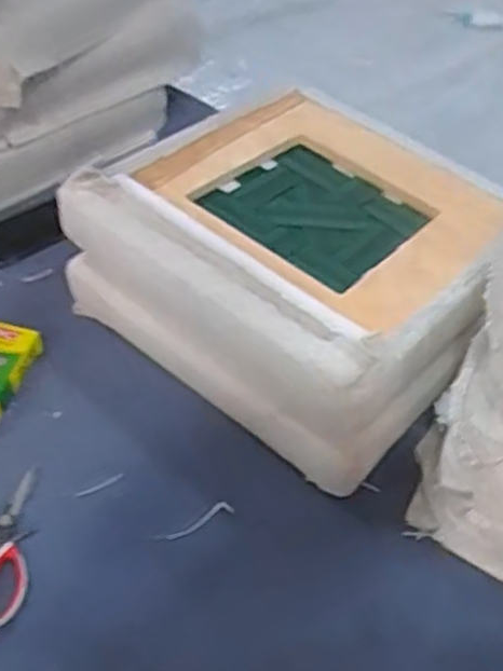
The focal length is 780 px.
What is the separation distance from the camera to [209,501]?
2.790ft

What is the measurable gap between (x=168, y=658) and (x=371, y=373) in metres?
0.331

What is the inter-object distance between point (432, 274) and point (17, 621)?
0.589 metres

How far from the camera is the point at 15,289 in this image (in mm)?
1094

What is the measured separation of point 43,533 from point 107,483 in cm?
9.1

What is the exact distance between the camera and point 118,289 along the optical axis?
0.971m

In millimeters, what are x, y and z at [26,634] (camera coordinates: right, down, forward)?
(-217, 287, 725)

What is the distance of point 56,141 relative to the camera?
122.5cm

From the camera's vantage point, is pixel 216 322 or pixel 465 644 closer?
pixel 465 644

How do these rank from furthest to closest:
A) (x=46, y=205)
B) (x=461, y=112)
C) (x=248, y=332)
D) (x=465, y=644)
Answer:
(x=461, y=112) > (x=46, y=205) > (x=248, y=332) > (x=465, y=644)

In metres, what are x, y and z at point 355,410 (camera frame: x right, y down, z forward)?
(0.106, 0.076, 0.783)

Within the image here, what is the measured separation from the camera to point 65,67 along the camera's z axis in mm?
1206

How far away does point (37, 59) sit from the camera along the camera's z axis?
1.158 meters

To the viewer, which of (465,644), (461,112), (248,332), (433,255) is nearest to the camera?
(465,644)

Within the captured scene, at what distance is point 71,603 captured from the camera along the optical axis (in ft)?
2.454

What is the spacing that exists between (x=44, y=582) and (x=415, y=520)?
1.319 feet

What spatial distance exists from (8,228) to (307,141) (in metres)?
0.458

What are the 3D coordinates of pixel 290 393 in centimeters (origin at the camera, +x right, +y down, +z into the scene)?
(4.2, 6.2, 82.0)

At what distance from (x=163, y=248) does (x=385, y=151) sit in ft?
1.248

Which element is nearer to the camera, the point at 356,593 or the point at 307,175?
the point at 356,593

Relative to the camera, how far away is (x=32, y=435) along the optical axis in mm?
915

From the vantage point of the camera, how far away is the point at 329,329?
81.4cm
